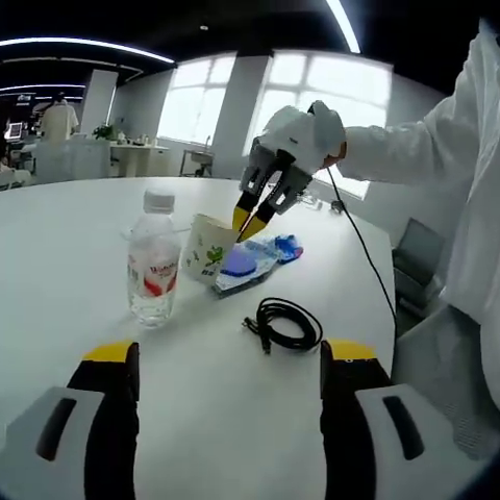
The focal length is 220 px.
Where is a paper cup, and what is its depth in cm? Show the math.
Location: (210, 242)
Endpoints: (187, 240), (225, 258)
Size in pixels = √((225 - 187)² + (258 - 240)²) = 42 px
Physical size ≈ 5.4 cm
Distance from the camera = focal length × physical size / size in pixels = 220 × 5.4 / 42 = 28.3 cm
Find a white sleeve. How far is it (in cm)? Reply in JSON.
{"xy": [405, 150], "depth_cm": 22.2}
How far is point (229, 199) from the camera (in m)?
0.980
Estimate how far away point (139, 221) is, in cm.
21.4
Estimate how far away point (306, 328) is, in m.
0.326
